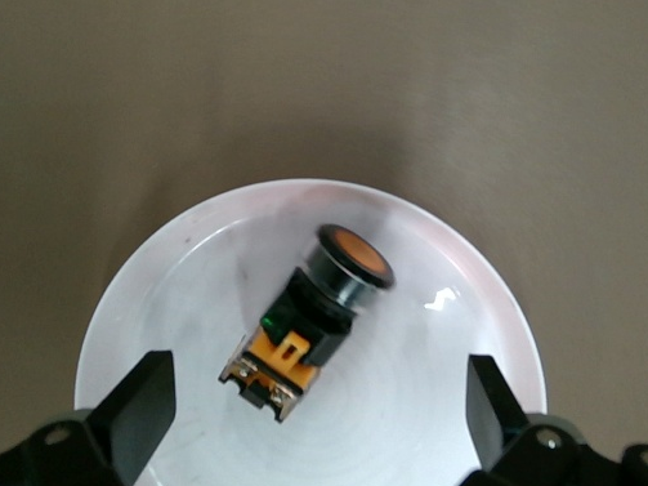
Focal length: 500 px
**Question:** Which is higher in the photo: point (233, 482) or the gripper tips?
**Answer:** the gripper tips

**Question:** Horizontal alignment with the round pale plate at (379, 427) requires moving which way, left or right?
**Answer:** right

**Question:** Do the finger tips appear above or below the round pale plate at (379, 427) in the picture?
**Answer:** above

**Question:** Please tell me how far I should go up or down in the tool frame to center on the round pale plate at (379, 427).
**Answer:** 4.9 centimetres down

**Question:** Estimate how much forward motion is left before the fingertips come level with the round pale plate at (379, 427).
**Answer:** 4.2 centimetres

